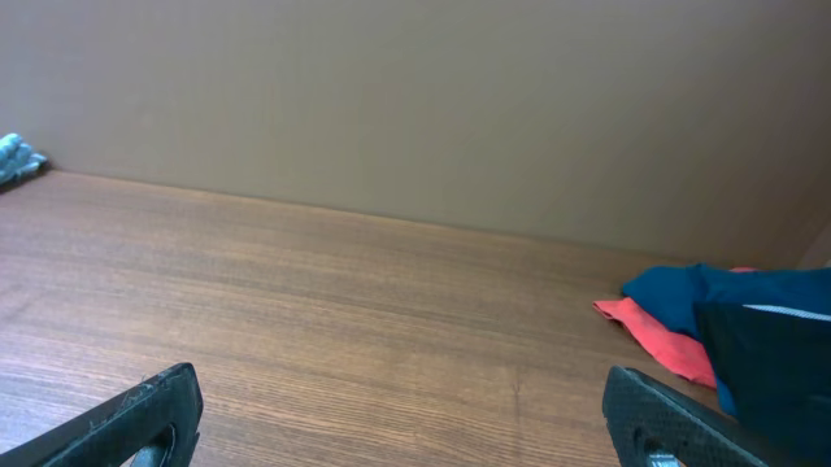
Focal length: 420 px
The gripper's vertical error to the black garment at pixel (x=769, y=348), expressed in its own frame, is 16.9 cm down.
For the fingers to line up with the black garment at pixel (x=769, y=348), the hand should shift 30.7 cm right.
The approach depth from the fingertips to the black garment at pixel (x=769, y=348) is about 21.6 cm.
